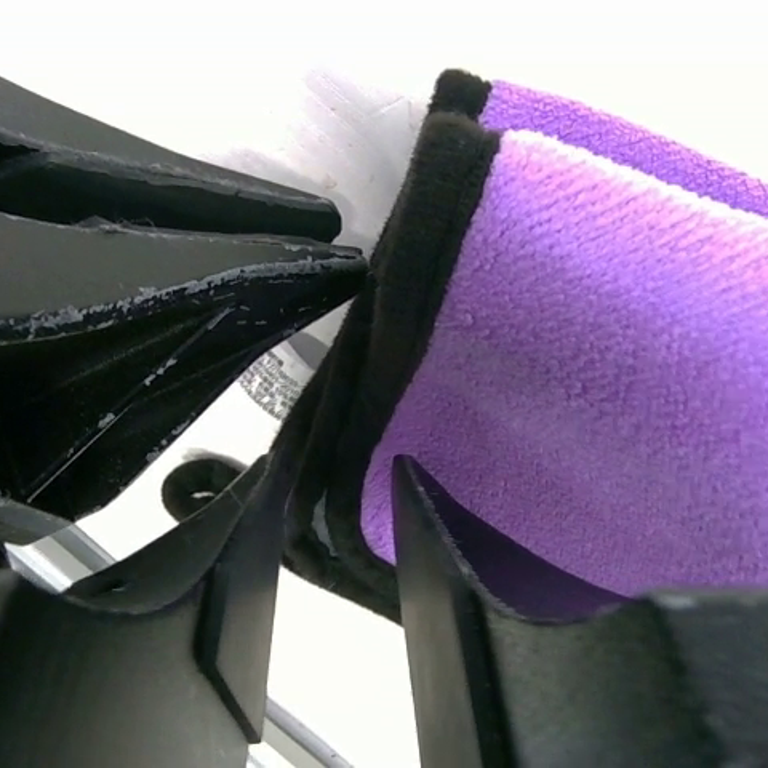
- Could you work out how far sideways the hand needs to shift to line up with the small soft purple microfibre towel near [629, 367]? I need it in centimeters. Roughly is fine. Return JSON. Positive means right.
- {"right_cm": 4}
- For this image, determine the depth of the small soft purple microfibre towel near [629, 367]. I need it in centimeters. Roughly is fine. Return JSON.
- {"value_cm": 9}
